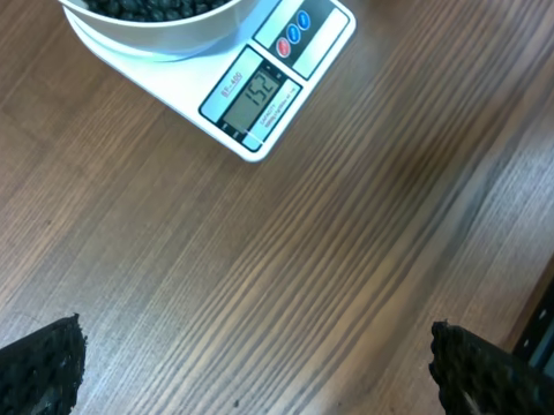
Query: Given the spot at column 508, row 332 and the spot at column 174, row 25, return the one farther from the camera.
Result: the spot at column 508, row 332
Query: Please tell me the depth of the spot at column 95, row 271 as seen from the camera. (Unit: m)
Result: about 0.281 m
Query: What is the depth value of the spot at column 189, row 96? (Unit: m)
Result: about 0.279 m
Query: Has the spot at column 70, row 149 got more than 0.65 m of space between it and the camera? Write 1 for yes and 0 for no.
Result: 0
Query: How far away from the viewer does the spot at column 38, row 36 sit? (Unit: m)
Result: about 0.293 m
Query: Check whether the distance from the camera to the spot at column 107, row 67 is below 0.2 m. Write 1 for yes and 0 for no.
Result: 0
